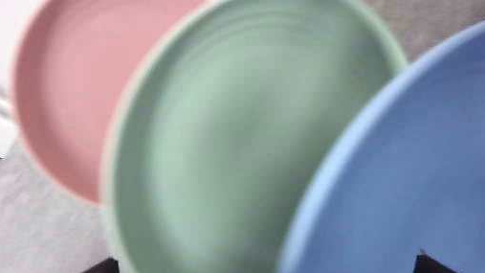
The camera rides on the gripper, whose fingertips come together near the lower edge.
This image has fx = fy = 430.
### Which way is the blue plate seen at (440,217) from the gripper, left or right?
right

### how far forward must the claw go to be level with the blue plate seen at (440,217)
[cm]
4.4cm

